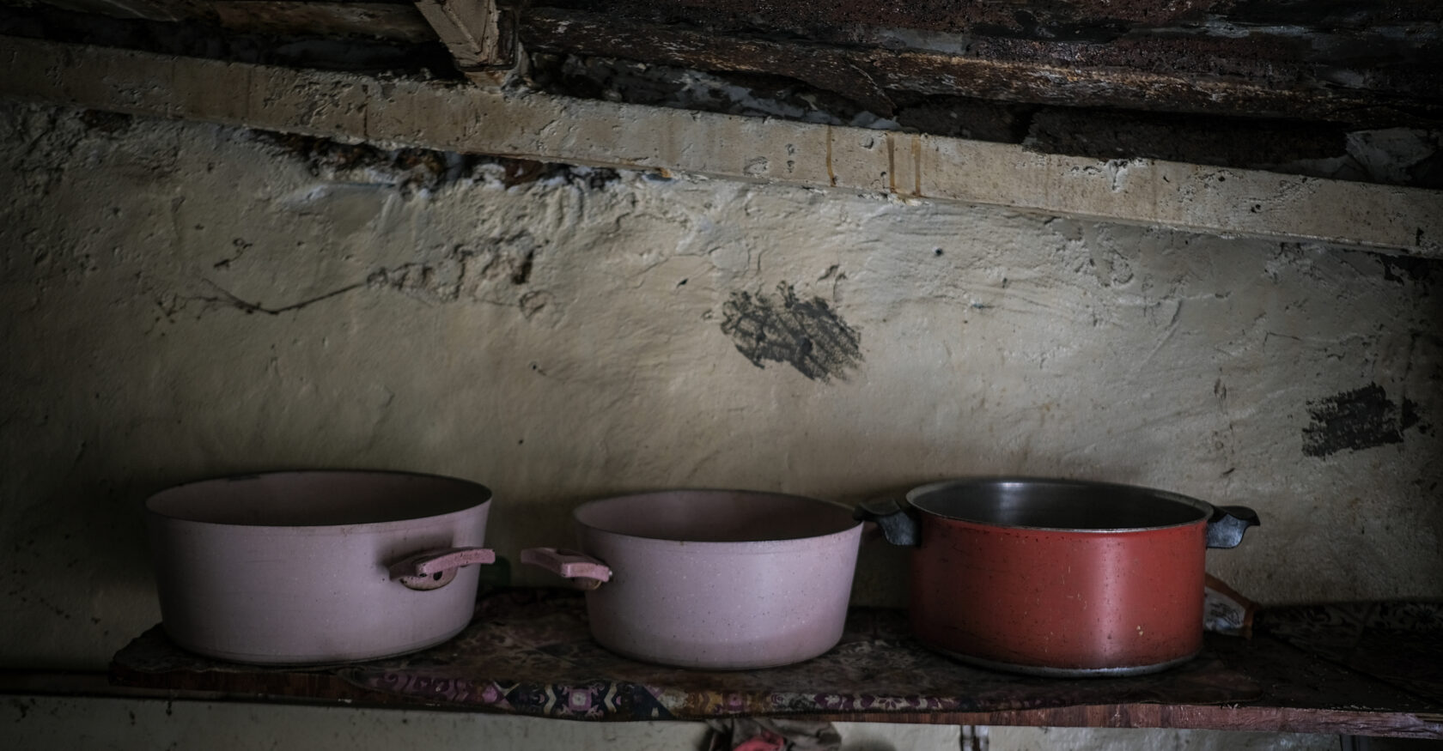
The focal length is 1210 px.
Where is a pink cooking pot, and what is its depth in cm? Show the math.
Location: (316, 564)
Opposite edges: (157, 572), (492, 555)
Apparent size = sqrt((492 - 157)^2 + (572 - 555)^2) = 335 px
Actual size ≈ 27.0 cm
Depth = focal length * actual size / apparent size = 1210 * 27.0 / 335 = 97.5 cm
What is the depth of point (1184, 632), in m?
1.02
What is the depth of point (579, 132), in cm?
108.9
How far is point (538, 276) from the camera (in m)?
1.19
